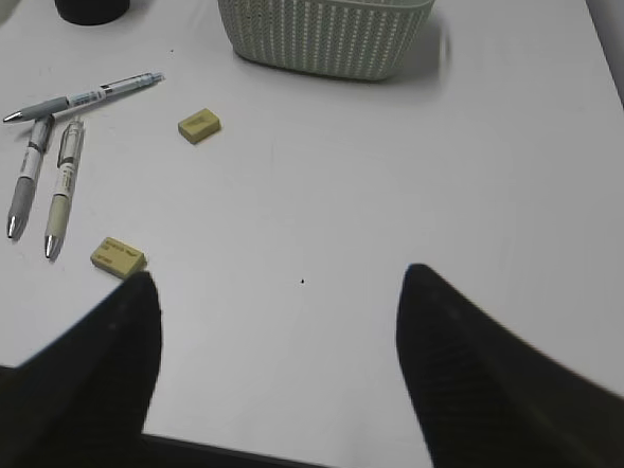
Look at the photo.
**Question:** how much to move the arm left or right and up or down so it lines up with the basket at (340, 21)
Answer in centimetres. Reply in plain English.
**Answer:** Adjust 5.8 centimeters to the right and 2.7 centimeters up.

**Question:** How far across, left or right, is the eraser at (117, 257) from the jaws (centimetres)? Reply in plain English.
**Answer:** 11.3 centimeters to the left or so.

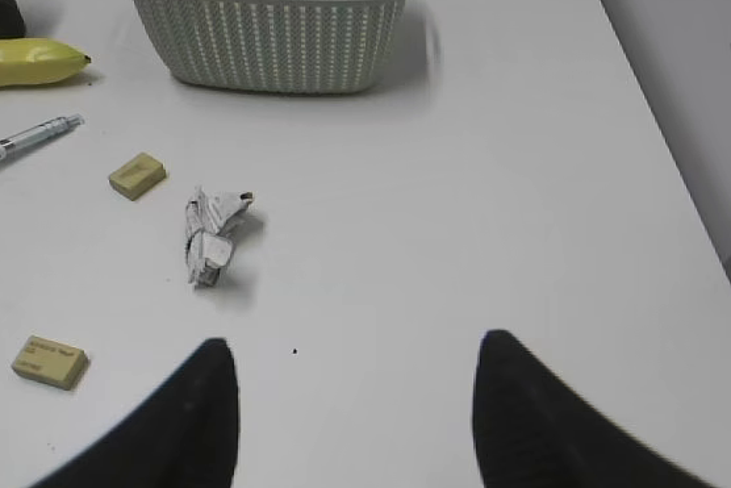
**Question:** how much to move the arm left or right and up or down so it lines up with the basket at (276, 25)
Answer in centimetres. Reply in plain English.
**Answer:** Adjust 5.0 centimeters to the left and 2.8 centimeters up.

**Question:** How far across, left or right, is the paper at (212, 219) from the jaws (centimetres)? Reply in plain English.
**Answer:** 8.8 centimeters to the left or so.

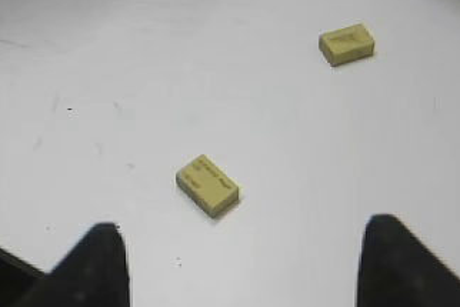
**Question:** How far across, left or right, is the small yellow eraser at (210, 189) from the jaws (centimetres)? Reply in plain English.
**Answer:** 1.5 centimeters to the left or so.

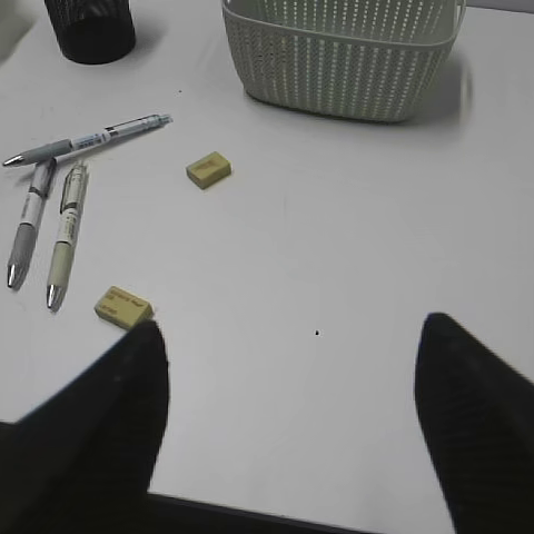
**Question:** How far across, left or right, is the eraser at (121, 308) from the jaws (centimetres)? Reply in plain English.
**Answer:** 11.3 centimeters to the left or so.

